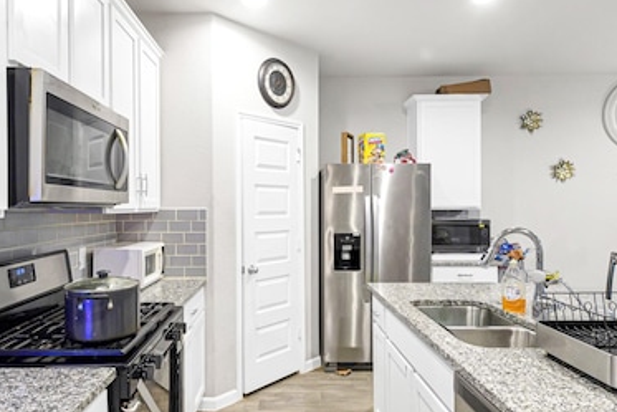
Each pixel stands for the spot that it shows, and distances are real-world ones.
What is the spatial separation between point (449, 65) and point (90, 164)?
3671 mm

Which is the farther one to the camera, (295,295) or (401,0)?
(295,295)

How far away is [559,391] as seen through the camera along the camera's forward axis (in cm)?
113

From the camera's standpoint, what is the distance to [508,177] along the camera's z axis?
4.82 metres

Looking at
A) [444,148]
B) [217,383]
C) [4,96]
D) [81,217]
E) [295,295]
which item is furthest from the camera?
[444,148]

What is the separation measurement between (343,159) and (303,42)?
1092mm

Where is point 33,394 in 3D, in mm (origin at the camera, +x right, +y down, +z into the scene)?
(-673, 461, 1076)

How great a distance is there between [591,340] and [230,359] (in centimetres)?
233

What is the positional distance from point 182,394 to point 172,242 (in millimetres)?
1205

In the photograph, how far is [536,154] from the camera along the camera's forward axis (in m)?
4.86

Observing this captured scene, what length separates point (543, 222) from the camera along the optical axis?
4838 millimetres

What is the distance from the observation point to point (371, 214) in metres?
3.84

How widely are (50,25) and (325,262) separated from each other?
2.74 meters

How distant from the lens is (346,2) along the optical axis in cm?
299

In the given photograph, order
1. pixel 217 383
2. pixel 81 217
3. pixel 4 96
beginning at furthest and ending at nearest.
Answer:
pixel 217 383, pixel 81 217, pixel 4 96

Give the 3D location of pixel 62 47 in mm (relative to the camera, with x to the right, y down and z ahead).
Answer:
(-871, -558, 1582)

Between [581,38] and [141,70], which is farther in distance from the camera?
[581,38]

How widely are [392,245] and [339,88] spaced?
5.87 feet

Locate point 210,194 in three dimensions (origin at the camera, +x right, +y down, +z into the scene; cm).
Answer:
(-65, -7, 303)

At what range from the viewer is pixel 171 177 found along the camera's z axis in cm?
303

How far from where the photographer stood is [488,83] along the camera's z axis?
176 inches

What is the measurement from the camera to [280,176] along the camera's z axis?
11.5ft
